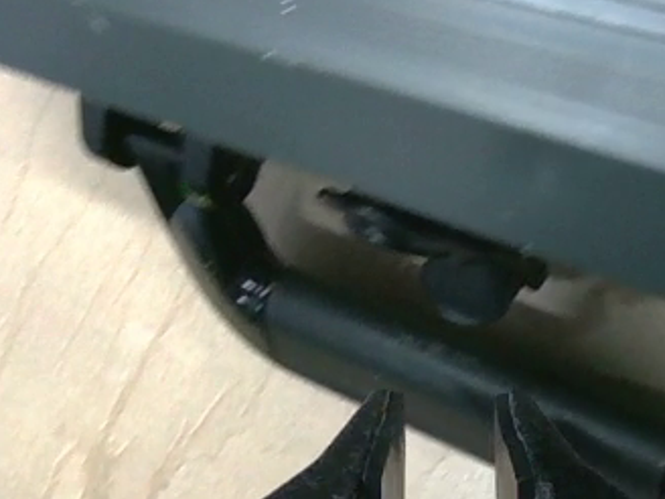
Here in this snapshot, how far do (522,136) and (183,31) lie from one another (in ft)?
0.13

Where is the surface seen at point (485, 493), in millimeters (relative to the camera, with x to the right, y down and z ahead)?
(34, 53, 187)

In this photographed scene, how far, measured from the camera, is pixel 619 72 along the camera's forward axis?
0.239 feet

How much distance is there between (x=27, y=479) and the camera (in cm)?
26.9

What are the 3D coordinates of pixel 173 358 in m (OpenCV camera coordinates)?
(-0.040, 0.028, 0.235)

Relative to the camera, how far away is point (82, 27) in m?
0.11

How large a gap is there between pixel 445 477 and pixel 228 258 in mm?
67

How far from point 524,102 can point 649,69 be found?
1.1 centimetres

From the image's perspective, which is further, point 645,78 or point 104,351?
point 104,351

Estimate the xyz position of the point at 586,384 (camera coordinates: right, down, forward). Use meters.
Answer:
(0.047, 0.025, 0.158)

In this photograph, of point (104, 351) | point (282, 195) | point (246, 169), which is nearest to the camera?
point (246, 169)

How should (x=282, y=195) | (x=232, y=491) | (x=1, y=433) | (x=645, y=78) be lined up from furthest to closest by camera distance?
1. (x=1, y=433)
2. (x=232, y=491)
3. (x=282, y=195)
4. (x=645, y=78)

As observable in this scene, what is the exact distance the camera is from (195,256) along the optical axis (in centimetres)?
18.9

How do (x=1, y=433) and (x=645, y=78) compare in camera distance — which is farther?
(x=1, y=433)

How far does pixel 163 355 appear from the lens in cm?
23.7

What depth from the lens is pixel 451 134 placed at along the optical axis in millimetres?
83

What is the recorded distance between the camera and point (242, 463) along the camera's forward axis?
224mm

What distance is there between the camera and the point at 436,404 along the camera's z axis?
16.8 cm

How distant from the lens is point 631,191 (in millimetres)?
74

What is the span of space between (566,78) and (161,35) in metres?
0.05

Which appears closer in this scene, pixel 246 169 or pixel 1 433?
pixel 246 169

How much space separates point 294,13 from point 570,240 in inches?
1.38
